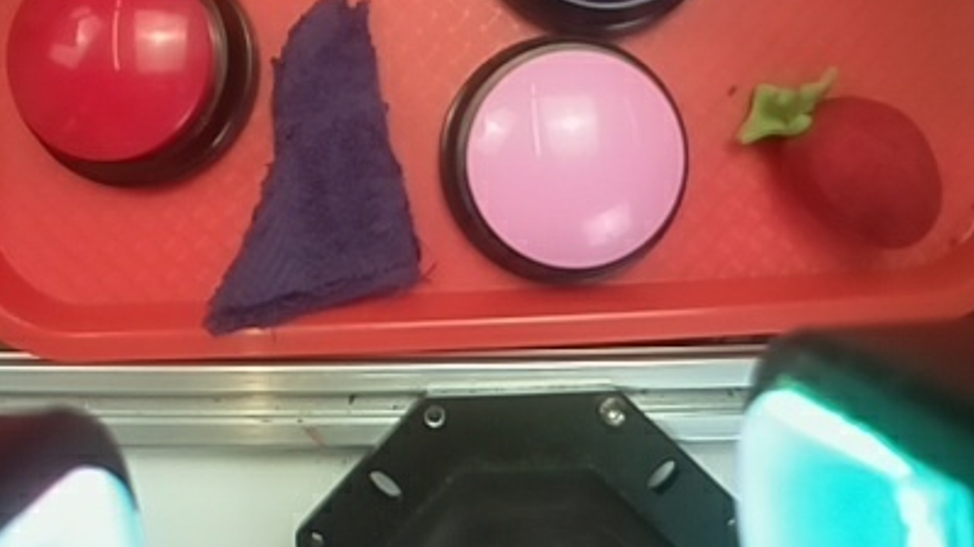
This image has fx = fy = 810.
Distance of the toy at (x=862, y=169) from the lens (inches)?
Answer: 10.2 in.
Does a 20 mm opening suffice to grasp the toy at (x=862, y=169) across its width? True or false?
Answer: False.
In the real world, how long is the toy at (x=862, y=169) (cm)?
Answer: 6.9 cm.
